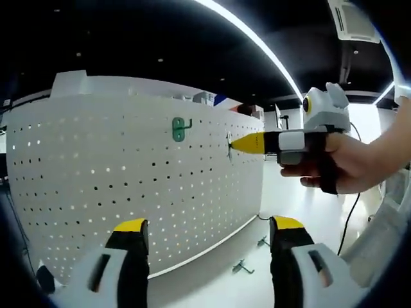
depth from camera for pixel <187, 160>
Use centimeters. Reply in plain English.
=> Measured from the camera, pixel <187, 160> is 25.8 centimetres away.
How far from the camera would you say pixel <112, 201> is in centimeters? Reply in plain English.
=> The estimated depth of pixel <112, 201> from the camera is 16.5 centimetres.
What's the distance from my viewpoint to pixel <248, 103> in centimeters? Reply in plain English.
=> From the lens, pixel <248, 103> is about 461.1 centimetres away.
